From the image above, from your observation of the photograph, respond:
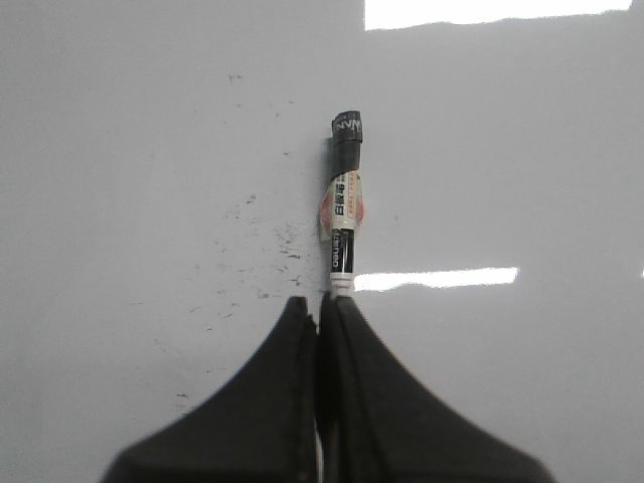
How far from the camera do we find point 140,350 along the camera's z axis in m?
0.325

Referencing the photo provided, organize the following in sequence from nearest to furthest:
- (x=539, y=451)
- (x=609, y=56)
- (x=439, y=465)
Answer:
1. (x=439, y=465)
2. (x=539, y=451)
3. (x=609, y=56)

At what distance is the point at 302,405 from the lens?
2.92 inches

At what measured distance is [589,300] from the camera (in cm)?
33.2

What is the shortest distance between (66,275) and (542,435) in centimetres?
32.8

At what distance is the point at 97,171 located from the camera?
347 mm

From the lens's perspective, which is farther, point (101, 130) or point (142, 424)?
point (101, 130)

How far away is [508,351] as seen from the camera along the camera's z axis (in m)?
0.325

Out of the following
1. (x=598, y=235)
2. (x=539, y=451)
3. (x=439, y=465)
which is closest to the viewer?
(x=439, y=465)

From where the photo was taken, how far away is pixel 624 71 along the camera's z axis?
0.361 m

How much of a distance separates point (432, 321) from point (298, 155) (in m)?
0.146

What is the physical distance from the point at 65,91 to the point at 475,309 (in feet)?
1.071

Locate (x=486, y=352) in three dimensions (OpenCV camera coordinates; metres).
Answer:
(0.107, 0.088, 0.325)

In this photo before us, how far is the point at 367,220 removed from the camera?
0.342 m

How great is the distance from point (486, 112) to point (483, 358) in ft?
0.563

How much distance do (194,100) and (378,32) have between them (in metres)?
0.144

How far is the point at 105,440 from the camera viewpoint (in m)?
0.315

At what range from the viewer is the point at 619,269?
13.22 inches

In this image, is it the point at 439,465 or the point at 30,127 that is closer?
the point at 439,465

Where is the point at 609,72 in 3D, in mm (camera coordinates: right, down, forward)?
(208, -106, 361)

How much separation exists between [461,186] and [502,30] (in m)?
0.124

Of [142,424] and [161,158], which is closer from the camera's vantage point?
[142,424]

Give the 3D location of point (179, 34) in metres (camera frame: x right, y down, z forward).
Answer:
(-0.106, -0.136, 0.367)
